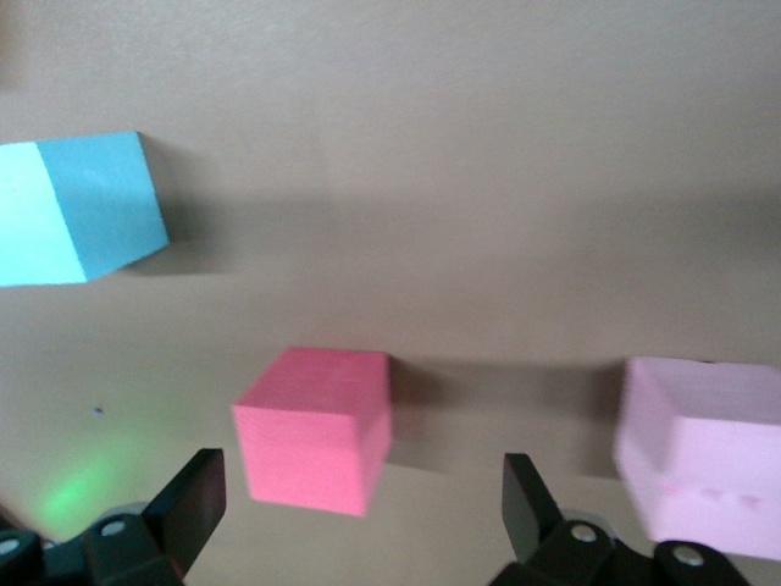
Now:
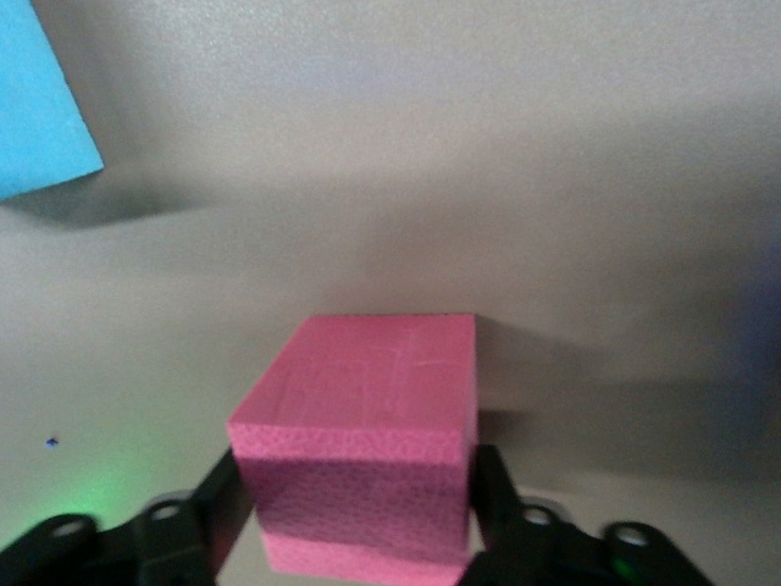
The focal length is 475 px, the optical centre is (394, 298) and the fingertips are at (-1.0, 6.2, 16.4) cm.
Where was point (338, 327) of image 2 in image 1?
[303, 355]
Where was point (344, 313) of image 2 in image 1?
[308, 346]
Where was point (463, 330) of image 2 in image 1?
[375, 362]
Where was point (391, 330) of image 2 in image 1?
[333, 359]
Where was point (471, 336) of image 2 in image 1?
[381, 366]
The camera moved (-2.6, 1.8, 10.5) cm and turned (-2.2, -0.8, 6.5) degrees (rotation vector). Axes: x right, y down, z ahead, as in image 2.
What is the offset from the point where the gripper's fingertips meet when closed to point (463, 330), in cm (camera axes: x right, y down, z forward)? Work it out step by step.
Same point in image 1: (375, 362)
Lens distortion: small
With the camera's turn undone = (375, 362) rotated by (2.2, 0.8, -6.5) degrees = (388, 345)
Shift in x = 388 − 463 = -75 px
Pixels from centre = 388 − 394 = -6 px
Depth = (focal length × move right − pixels from centre × move ahead) ÷ shift = (475 × (-2.6) − (-6) × 10.5) ÷ (-75) = (-1235 − (-63)) ÷ (-75) = -1172 ÷ (-75) = 15.6 cm
Right of the camera = (x − centre x) × depth ÷ focal length = (463 − 394) × 15.6 ÷ 475 = 2.3 cm
Down from the camera = (y − centre y) × depth ÷ focal length = (330 − 298) × 15.6 ÷ 475 = 1.1 cm
From the fingertips = (right, down, depth) − fingertips = (2.3, 1.1, 15.6) − (-1.0, 6.2, 16.4) = (3.3, -5.1, -0.8) cm
Would the fingertips close on that exact spot? no
